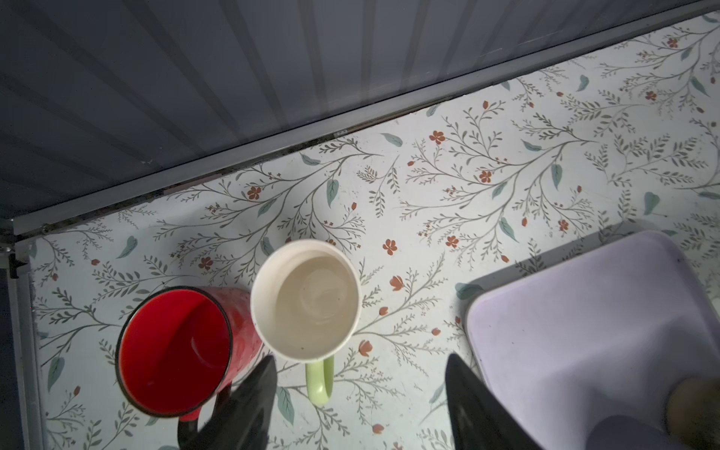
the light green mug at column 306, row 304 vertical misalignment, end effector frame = 114 mm down
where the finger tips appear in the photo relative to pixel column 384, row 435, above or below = Above
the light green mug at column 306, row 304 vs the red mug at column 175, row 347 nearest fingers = The light green mug
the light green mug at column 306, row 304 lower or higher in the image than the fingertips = Higher
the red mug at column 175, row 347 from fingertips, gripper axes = 177 mm left, 121 mm down and 110 mm forward
